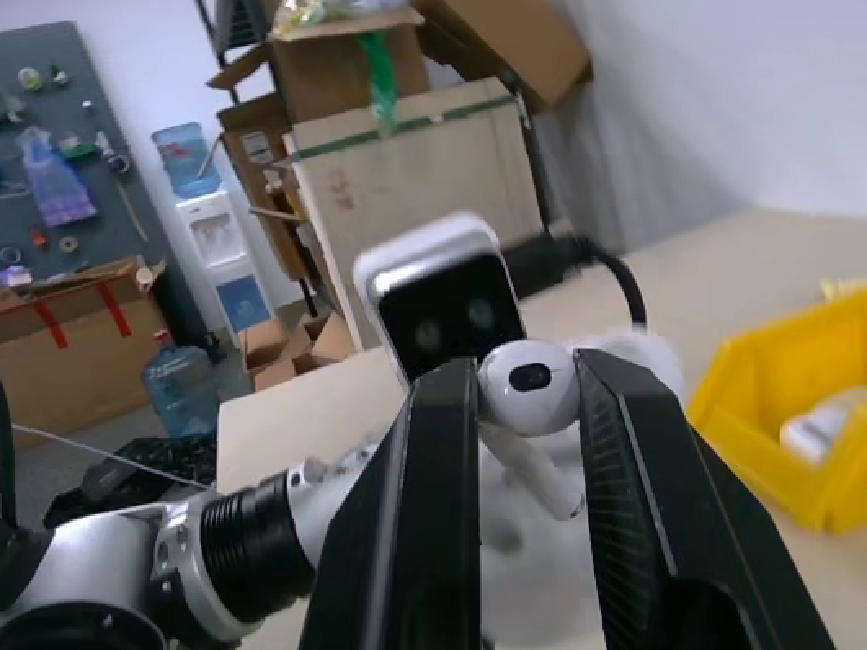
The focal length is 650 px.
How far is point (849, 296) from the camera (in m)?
0.425
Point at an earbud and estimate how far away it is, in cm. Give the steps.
Location: (528, 378)
Opposite edges: (522, 340), (535, 435)
Apparent span = √((535 - 522)² + (435 - 340)²) = 96 px
Real span ≈ 1.6 cm
Depth = focal length × real span / apparent span = 650 × 1.6 / 96 = 10.8 cm
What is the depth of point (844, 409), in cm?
37.6
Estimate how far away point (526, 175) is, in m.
1.201
